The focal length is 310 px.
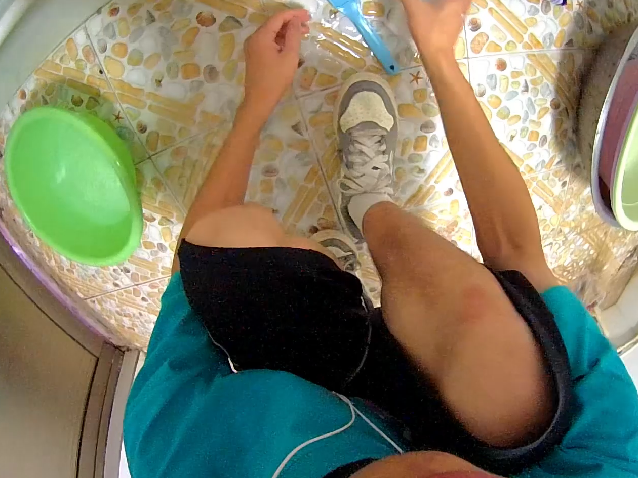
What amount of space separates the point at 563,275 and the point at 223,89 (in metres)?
1.139

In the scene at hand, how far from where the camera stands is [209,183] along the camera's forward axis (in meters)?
0.353

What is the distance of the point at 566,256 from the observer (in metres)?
0.774

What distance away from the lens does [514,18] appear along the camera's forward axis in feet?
1.132

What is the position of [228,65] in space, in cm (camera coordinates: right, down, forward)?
(-15.1, -27.0, 42.0)

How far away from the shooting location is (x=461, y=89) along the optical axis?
0.285 metres

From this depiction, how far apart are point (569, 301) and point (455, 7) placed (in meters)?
0.343

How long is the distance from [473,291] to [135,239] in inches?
20.67

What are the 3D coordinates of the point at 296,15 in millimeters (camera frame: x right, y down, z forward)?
(-36, -281, 320)

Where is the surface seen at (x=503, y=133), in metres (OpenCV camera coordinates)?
(0.361, -0.207, 0.507)

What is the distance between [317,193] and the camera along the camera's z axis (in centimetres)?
59.5

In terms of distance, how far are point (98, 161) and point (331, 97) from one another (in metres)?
0.440

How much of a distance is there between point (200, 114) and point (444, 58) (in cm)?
39.4

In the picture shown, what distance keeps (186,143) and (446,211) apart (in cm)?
54.2

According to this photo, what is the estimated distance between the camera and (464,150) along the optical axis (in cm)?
30.8

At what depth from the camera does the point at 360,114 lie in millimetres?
432

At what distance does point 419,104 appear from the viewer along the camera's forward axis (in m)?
0.470

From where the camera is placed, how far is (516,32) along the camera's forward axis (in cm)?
36.4
